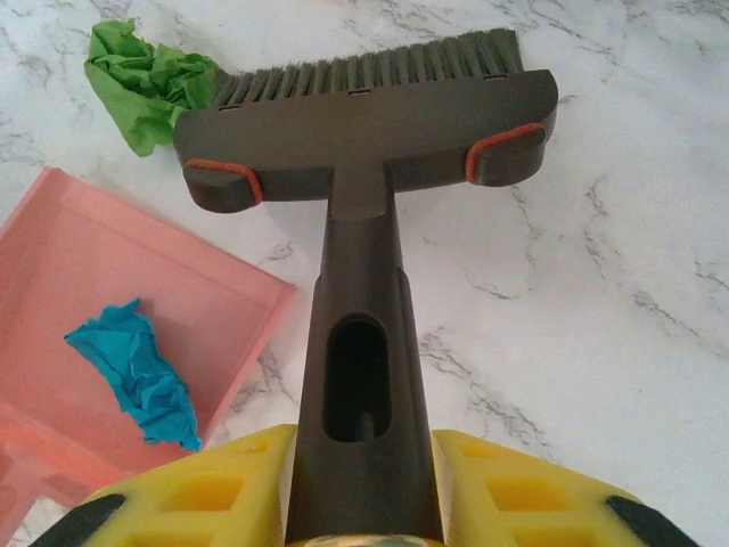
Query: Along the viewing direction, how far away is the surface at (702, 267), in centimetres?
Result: 19.6 cm.
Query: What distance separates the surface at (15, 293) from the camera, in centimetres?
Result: 24.8 cm.
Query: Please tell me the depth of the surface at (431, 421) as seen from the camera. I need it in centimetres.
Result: 20.8 cm.
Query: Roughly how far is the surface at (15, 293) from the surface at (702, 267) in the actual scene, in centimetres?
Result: 34.8 cm.
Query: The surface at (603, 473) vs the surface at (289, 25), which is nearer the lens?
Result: The surface at (603, 473).
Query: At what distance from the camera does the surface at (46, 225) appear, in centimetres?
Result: 24.9 cm.
